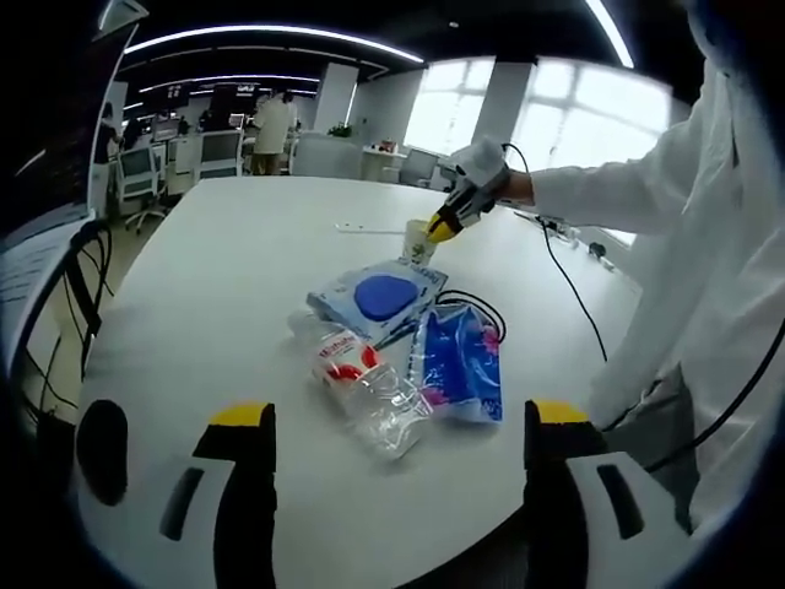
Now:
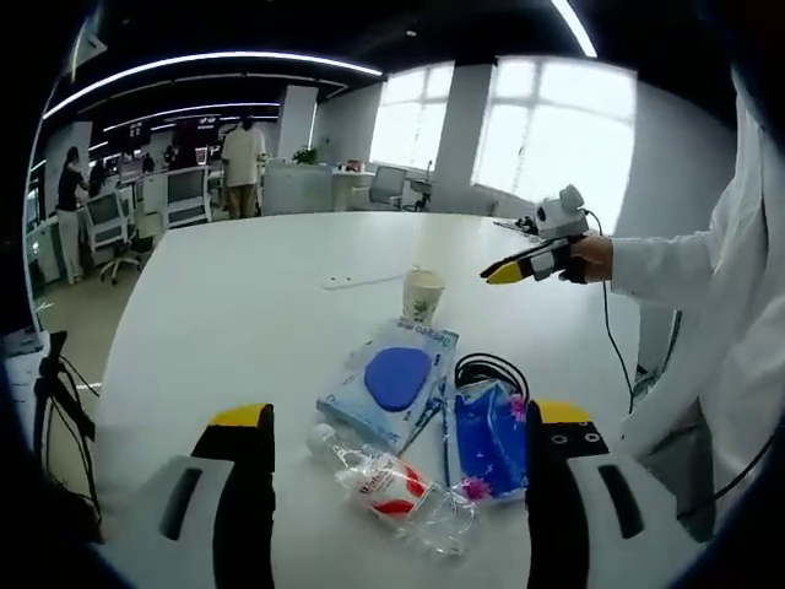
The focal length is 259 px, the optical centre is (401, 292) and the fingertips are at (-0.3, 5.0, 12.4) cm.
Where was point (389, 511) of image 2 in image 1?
[340, 376]
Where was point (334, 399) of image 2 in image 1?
[324, 297]
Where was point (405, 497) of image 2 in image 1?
[357, 365]
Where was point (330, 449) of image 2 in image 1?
[308, 328]
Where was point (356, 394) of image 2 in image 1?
[344, 300]
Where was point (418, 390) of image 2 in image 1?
[400, 310]
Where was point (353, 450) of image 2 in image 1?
[328, 333]
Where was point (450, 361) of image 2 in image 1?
[435, 294]
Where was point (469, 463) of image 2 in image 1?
[432, 370]
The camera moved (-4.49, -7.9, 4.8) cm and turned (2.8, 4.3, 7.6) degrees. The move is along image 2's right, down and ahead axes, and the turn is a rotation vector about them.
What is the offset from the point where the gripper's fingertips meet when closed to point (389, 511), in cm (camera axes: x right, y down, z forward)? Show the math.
Match in image 1: (340, 376)
Lens distortion: too large to triangulate
Depth ~ 14.2 cm
Right of the camera ~ -0.9 cm
Down from the camera ~ 16.4 cm
From the fingertips = (right, down, depth) - fingertips = (-0.9, 16.4, 14.2) - (-0.3, 5.0, 12.4) = (-0.6, 11.4, 1.8) cm
Between the fingers? no
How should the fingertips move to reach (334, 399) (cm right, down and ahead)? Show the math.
Match in image 1: (324, 297)
Lens distortion: too large to triangulate
Depth ~ 26.0 cm
Right of the camera ~ -7.3 cm
Down from the camera ~ 11.8 cm
From the fingertips = (right, down, depth) - fingertips = (-7.3, 11.8, 26.0) - (-0.3, 5.0, 12.4) = (-7.0, 6.8, 13.6) cm
Between the fingers? no
